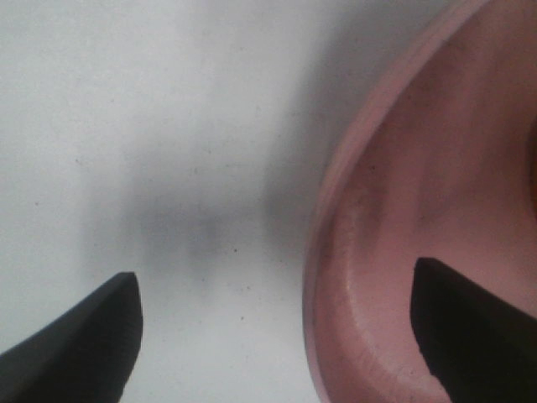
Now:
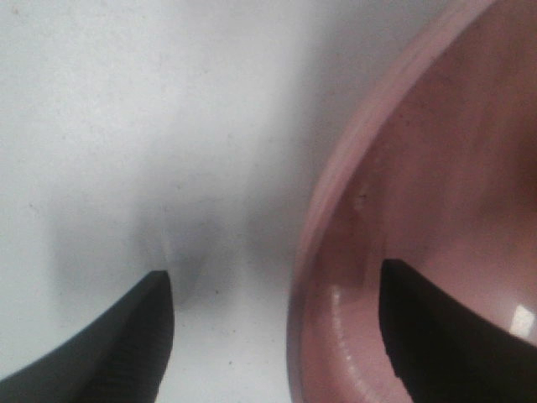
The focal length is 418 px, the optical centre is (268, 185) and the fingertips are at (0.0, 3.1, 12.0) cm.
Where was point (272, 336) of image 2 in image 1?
[282, 295]
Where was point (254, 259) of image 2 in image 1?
[270, 223]
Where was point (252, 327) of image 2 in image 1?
[265, 285]
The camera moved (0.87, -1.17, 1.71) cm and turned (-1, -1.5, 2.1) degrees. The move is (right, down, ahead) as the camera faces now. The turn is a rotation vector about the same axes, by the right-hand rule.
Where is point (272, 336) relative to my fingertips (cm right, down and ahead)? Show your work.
Match in image 1: (282, 295)
Lens distortion: small
With the camera's turn undone = (282, 295) rotated by (1, 1.5, -2.1) degrees = (297, 287)
Disparity in y = 287 - 336 = -49 px
Pixels from centre = 287 - 185 = 102 px
Depth = (focal length * move down - pixels from centre * move ahead) / disparity = (418 * (-1.17) - 102 * 1.71) / (-49) = (-489.06 - 174.42) / (-49) = -663.48 / (-49) = 13.5 cm
Right of the camera = (x - centre x) * depth / focal length = (272 - 268) * 13.5 / 418 = 0.1 cm
Down from the camera = (y - centre y) * depth / focal length = (336 - 185) * 13.5 / 418 = 4.9 cm
From the fingertips = (right, down, depth) - fingertips = (0.1, 4.9, 13.5) - (0.0, 3.1, 12.0) = (0.1, 1.8, 1.5) cm
Between the fingers? no
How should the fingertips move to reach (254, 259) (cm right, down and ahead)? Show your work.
Match in image 1: (270, 223)
Lens distortion: small
With the camera's turn undone = (270, 223) rotated by (1, 1.5, -2.1) degrees = (282, 215)
Disparity in y = 215 - 259 = -44 px
Pixels from centre = 215 - 185 = 30 px
Depth = (focal length * move down - pixels from centre * move ahead) / disparity = (418 * (-1.17) - 30 * 1.71) / (-44) = (-489.06 - 51.3) / (-44) = -540.36 / (-44) = 12.3 cm
Right of the camera = (x - centre x) * depth / focal length = (254 - 268) * 12.3 / 418 = -0.4 cm
Down from the camera = (y - centre y) * depth / focal length = (259 - 185) * 12.3 / 418 = 2.2 cm
From the fingertips = (right, down, depth) - fingertips = (-0.4, 2.2, 12.3) - (0.0, 3.1, 12.0) = (-0.4, -0.9, 0.3) cm
Between the fingers? maybe
